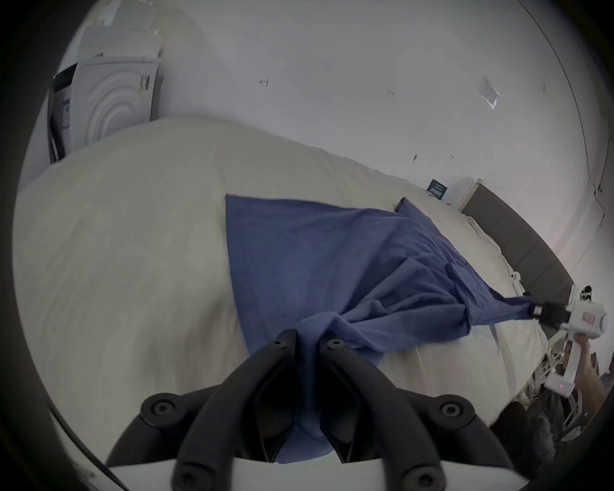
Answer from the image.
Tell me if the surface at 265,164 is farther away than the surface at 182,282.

Yep.

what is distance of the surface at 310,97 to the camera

81.4 cm.

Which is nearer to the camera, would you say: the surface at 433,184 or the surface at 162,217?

The surface at 162,217.

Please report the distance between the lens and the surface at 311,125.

91.4 cm.

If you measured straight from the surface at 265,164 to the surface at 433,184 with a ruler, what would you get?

123.6 cm.

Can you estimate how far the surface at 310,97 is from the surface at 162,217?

96.7 cm.

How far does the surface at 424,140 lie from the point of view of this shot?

95.3 cm.

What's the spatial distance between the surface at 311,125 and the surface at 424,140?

71.5 cm.

